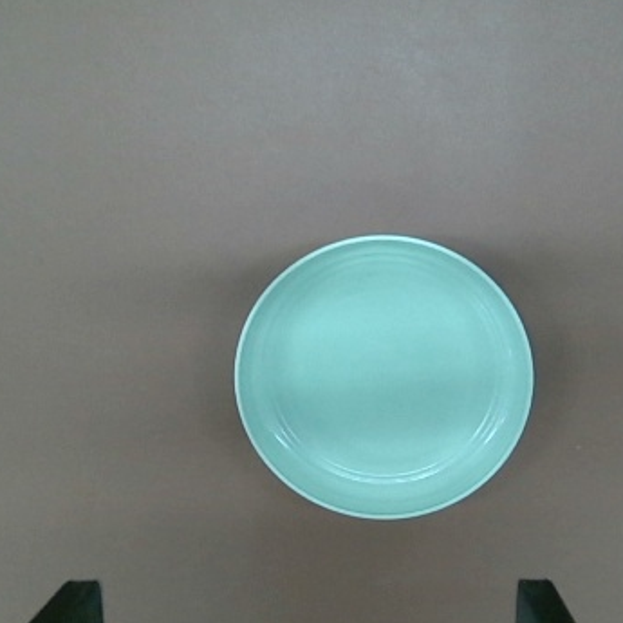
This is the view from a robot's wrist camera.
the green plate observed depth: 48.4 centimetres
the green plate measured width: 19.6 centimetres
